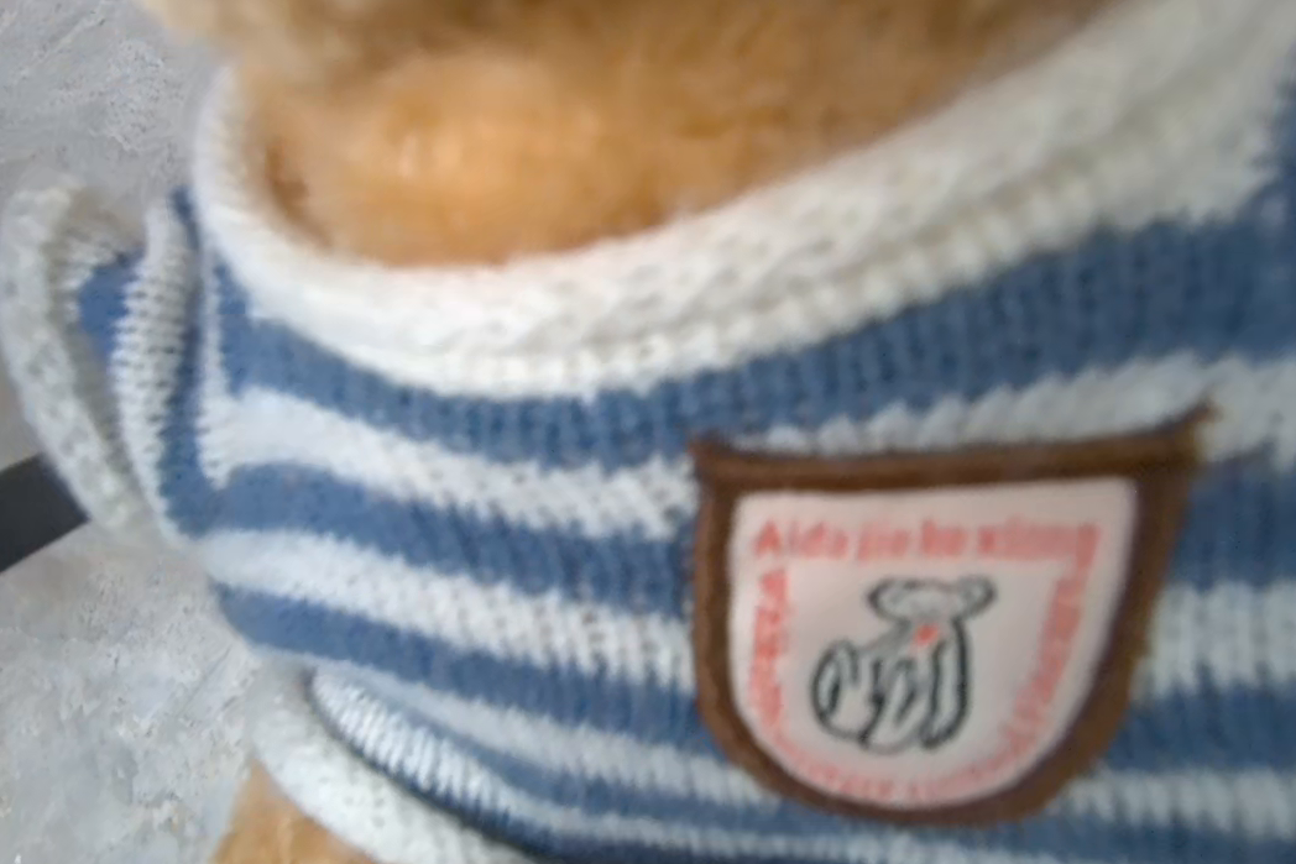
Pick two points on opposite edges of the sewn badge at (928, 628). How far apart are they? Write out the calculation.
True size ≈ 3.3 cm
Edges: (694, 641), (1149, 617)
Size in pixels = sqrt((1149 - 694)^2 + (641 - 617)^2) = 456 px
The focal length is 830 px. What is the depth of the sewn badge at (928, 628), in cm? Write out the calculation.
Distance from the camera = focal length * true size / size in pixels = 830 * 3.3 / 456 = 6.0 cm
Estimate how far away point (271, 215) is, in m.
0.068
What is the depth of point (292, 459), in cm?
7.5
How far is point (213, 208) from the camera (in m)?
0.072
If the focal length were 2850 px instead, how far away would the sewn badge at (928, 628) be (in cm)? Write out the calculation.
Distance from the camera = focal length * true size / size in pixels = 2850 * 3.3 / 456 = 20.6 cm
